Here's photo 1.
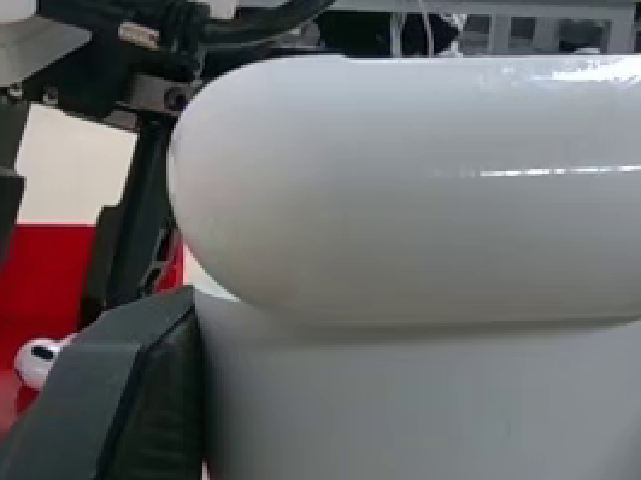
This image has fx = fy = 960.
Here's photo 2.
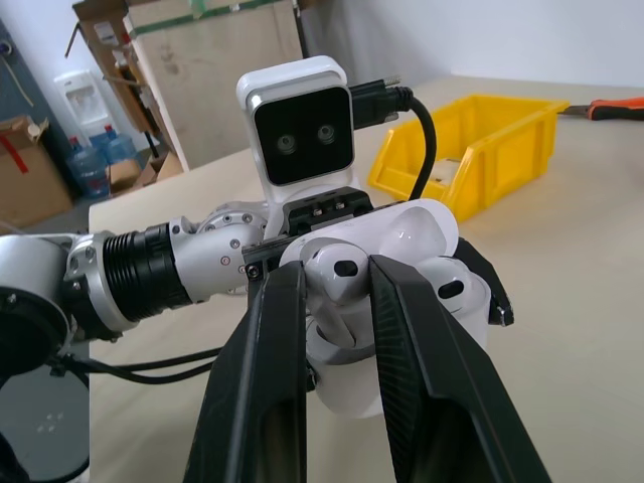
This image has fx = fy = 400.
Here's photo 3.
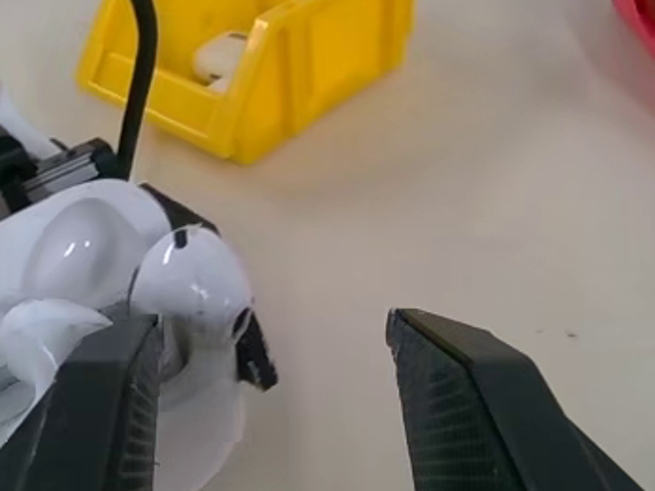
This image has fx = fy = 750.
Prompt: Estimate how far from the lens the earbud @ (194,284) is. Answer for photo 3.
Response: Its depth is about 11.2 cm.

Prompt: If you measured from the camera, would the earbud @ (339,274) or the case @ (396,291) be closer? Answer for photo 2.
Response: Closer: the case

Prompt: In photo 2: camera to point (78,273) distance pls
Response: I'd say 22.4 cm.

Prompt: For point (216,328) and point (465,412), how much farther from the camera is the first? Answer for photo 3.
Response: It's 3.8 cm deeper.

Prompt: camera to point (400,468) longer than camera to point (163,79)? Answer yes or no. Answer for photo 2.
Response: no

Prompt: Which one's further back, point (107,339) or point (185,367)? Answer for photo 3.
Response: Point (185,367) is farther.

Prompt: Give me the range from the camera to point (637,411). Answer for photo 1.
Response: Depth: 8.6 cm.

